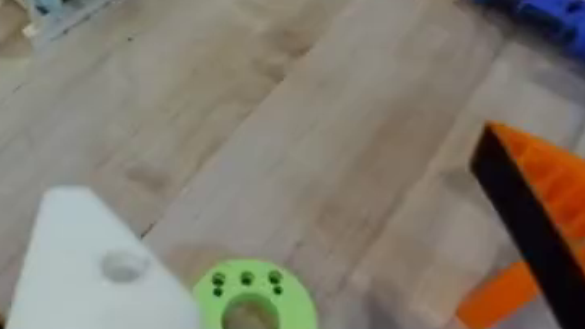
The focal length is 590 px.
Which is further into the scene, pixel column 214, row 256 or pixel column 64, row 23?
pixel column 64, row 23
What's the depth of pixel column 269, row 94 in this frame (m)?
0.528 m
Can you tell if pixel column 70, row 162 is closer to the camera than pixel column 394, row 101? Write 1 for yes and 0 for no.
1
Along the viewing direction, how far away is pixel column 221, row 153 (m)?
0.485 m
